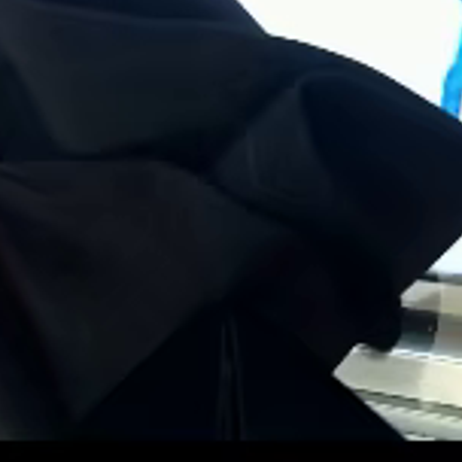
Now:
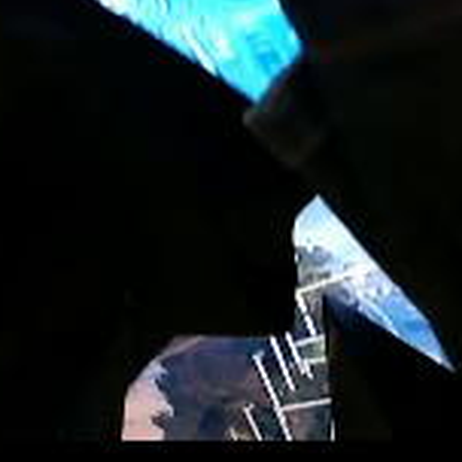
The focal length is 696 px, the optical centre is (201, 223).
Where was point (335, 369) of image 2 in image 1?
on the gripper
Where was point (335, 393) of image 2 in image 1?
on the gripper
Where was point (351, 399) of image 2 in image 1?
on the gripper
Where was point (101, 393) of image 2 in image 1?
on the gripper
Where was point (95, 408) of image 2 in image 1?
on the gripper
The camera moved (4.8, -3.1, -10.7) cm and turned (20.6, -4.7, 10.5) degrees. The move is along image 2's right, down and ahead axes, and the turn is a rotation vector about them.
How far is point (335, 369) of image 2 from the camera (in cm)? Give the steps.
Match in image 1: it moves with the camera, so can't triangulate
Estimated depth ~ 15.2 cm
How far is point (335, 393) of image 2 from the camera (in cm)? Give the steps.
Match in image 1: it moves with the camera, so can't triangulate
Estimated depth ~ 15.3 cm
